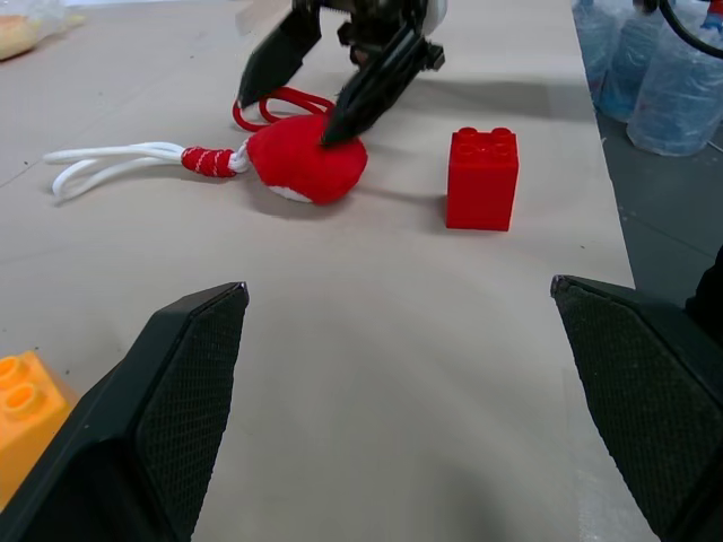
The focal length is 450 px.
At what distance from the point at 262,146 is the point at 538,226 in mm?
155

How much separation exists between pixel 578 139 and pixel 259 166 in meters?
0.21

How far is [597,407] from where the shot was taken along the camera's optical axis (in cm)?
8.3

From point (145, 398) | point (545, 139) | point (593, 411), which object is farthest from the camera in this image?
point (545, 139)

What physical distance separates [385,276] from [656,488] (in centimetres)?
15.1

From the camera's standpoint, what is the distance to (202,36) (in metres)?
0.55

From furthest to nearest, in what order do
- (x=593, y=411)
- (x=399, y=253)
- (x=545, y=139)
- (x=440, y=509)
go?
(x=545, y=139), (x=399, y=253), (x=440, y=509), (x=593, y=411)

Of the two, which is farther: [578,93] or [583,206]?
[578,93]

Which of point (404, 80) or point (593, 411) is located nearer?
point (593, 411)

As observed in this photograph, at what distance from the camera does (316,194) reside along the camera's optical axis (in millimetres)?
251

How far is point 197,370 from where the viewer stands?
73 mm

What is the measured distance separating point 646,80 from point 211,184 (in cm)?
128.3

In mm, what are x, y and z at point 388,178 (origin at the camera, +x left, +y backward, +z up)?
(-16, -272, 57)

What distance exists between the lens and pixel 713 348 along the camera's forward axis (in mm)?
65

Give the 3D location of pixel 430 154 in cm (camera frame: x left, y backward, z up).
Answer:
(-4.5, -28.9, 7.7)

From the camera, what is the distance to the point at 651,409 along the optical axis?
0.07 metres

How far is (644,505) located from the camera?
0.229 feet

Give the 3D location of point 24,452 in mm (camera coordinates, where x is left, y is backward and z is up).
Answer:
(101, -131, -54)

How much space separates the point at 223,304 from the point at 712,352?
3.23 inches

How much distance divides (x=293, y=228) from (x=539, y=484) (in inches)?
6.68

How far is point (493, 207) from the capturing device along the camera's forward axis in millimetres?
220

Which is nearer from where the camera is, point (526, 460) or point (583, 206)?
point (526, 460)

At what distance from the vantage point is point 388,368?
0.560 ft
